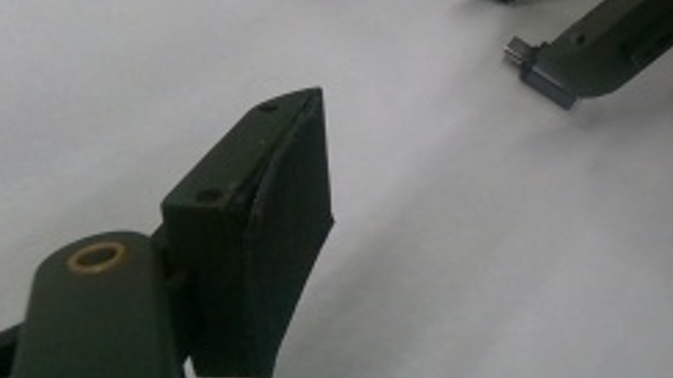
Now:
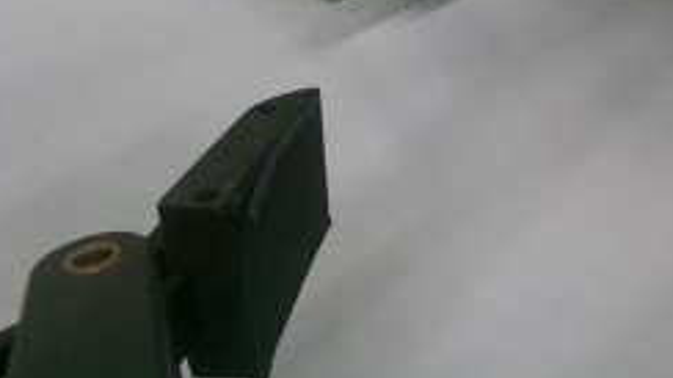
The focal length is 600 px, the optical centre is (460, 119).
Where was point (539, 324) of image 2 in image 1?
[505, 192]
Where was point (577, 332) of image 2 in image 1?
[544, 197]
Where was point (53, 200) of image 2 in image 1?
[8, 106]
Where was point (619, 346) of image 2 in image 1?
[586, 208]
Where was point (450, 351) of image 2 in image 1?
[418, 220]
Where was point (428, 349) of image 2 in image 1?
[396, 219]
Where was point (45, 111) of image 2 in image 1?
out of view
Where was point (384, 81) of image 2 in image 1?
out of view
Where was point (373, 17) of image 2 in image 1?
out of view
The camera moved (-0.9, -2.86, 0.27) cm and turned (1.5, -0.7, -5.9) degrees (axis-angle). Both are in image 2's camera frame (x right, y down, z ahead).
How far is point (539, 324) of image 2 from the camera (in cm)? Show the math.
In image 1: (505, 192)
Lens distortion: small
Without the rotation = (505, 192) rotated by (-1.5, 0.7, 5.9) degrees = (504, 213)
Disparity in y = 213 − 324 = -111 px
Pixels from centre = 213 − 119 = 94 px
Depth = (focal length × move down − pixels from centre × move ahead) ÷ disparity = (600 × (-2.86) − 94 × 0.27) ÷ (-111) = (-1716 − 25.38) ÷ (-111) = -1741.38 ÷ (-111) = 15.7 cm
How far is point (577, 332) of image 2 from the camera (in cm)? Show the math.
In image 1: (544, 197)
Lens distortion: small
Without the rotation = (544, 197) rotated by (-1.5, 0.7, 5.9) degrees = (542, 222)
Disparity in y = 222 − 332 = -110 px
Pixels from centre = 222 − 119 = 103 px
Depth = (focal length × move down − pixels from centre × move ahead) ÷ disparity = (600 × (-2.86) − 103 × 0.27) ÷ (-110) = (-1716 − 27.81) ÷ (-110) = -1743.81 ÷ (-110) = 15.9 cm
